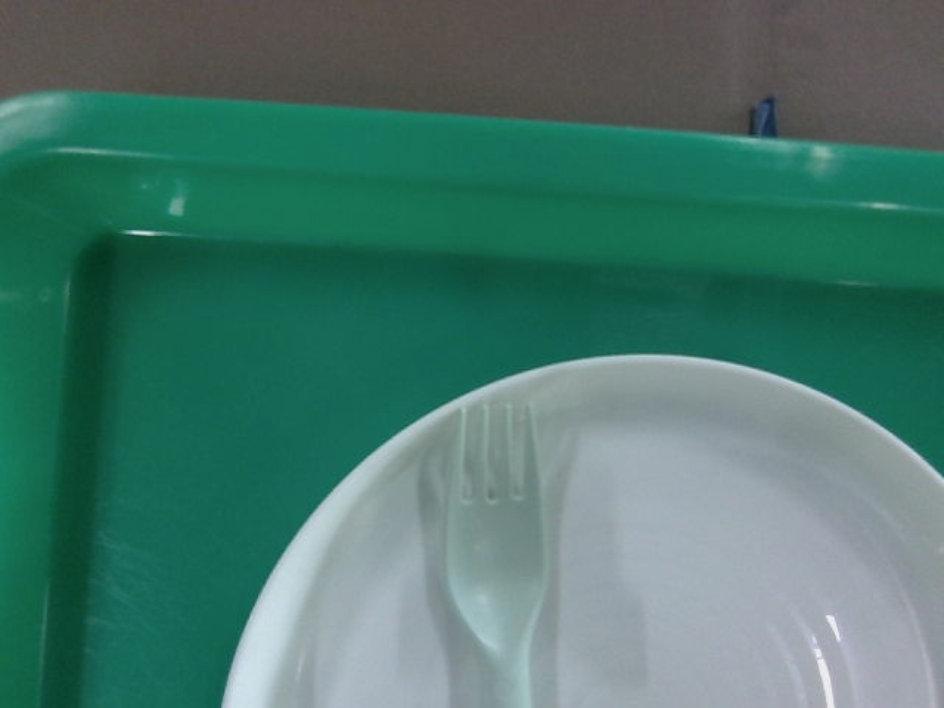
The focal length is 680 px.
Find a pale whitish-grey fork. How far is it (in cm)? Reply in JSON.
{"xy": [496, 546], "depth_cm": 16.0}
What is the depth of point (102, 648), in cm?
16.9
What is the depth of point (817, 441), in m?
0.161
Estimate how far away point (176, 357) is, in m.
0.172
